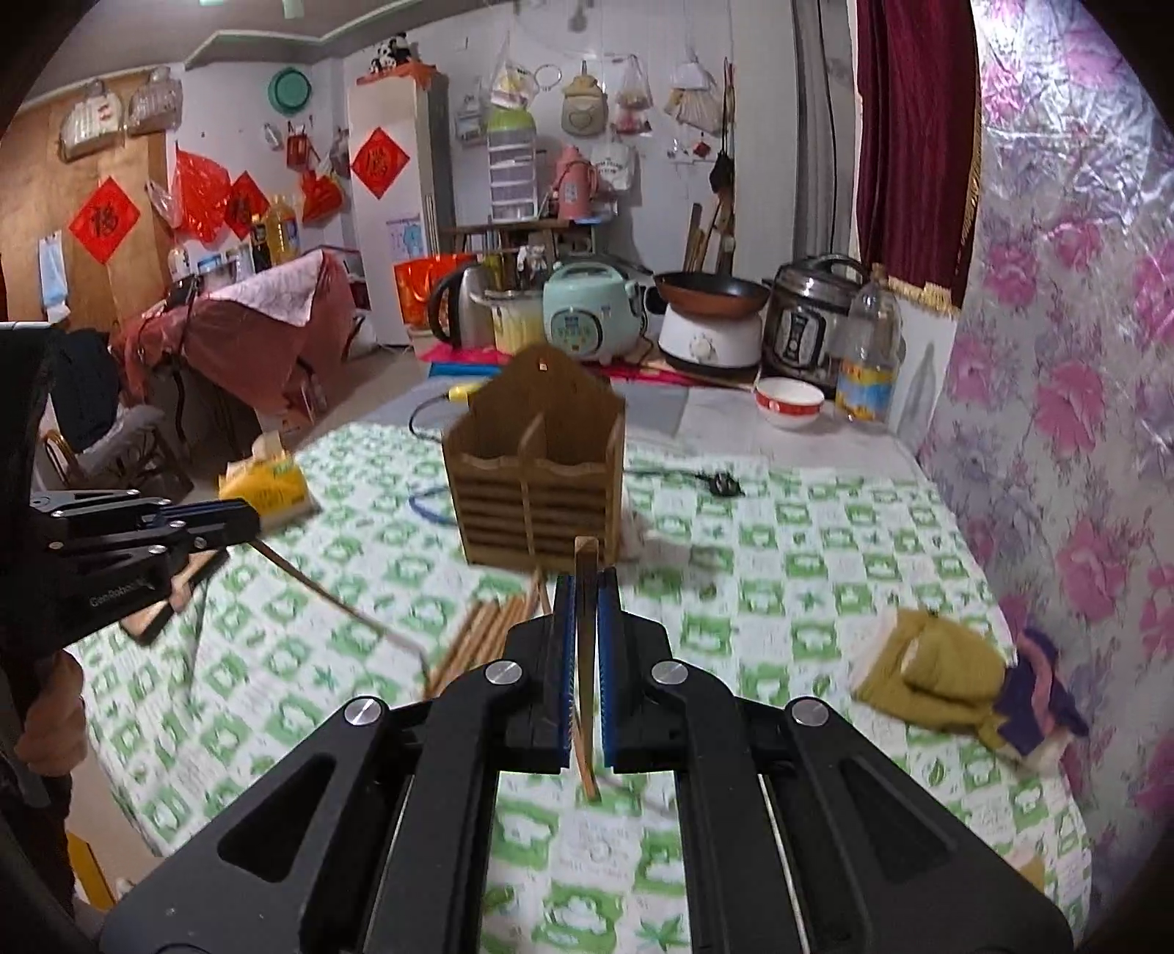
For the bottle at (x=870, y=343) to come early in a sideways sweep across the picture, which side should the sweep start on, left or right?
right
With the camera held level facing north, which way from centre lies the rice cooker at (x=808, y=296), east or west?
east
